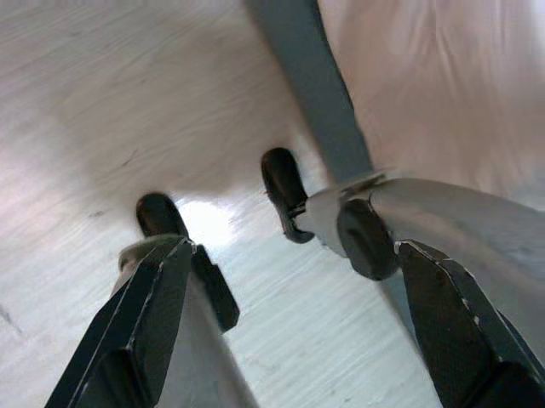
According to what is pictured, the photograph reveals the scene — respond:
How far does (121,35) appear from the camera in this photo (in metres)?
0.545

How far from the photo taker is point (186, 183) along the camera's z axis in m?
0.599

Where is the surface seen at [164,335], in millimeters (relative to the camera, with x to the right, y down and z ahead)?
(-26, 32, 83)

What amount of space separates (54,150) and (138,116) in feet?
0.453

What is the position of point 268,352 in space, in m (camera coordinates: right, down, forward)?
(-0.010, 0.296, 0.680)

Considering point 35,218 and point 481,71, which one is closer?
point 481,71

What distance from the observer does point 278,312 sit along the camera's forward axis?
2.209 ft

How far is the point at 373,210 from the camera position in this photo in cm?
28.9

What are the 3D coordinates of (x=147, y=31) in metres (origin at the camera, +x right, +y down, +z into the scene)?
(-0.201, -0.272, 0.553)

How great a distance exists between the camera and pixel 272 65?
2.008 feet

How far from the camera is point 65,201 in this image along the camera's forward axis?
560 millimetres

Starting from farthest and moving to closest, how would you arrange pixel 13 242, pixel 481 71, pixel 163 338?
pixel 13 242, pixel 481 71, pixel 163 338

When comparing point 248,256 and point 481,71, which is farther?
point 248,256

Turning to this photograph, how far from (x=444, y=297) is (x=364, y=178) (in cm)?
24.6

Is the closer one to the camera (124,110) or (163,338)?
(163,338)

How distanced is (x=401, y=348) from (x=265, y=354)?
29.9 cm

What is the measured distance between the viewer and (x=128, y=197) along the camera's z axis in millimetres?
572

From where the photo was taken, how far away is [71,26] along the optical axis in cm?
52.7

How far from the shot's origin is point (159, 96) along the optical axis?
0.571m

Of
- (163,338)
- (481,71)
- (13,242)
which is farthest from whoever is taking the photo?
(13,242)

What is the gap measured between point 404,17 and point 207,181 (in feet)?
1.340

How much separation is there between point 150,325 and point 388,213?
223mm

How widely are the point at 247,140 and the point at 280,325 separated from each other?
1.189ft
